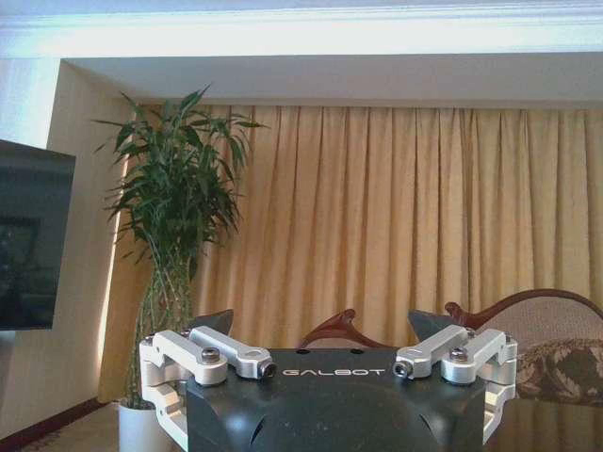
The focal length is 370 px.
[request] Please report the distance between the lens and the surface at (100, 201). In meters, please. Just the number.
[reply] 2.65
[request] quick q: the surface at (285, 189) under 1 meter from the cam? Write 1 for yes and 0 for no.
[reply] 0
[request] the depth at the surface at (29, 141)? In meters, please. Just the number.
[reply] 2.19
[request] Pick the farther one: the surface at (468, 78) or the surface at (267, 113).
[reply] surface at (267, 113)
